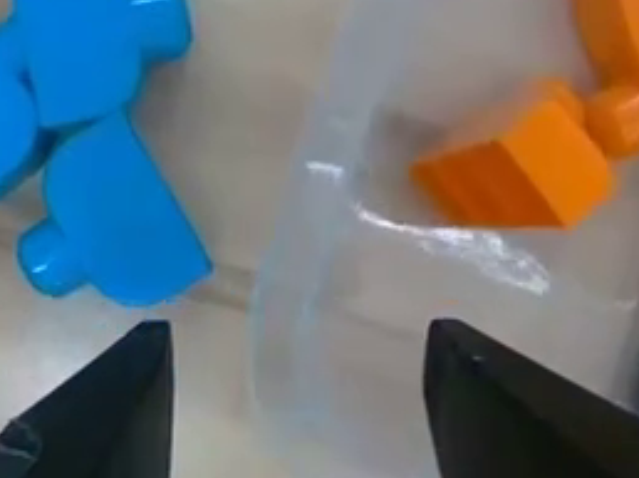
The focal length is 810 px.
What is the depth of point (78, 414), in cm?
7.6
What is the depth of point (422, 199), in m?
0.31
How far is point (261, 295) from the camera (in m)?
0.16
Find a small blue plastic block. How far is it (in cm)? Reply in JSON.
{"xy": [115, 241], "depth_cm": 27.4}
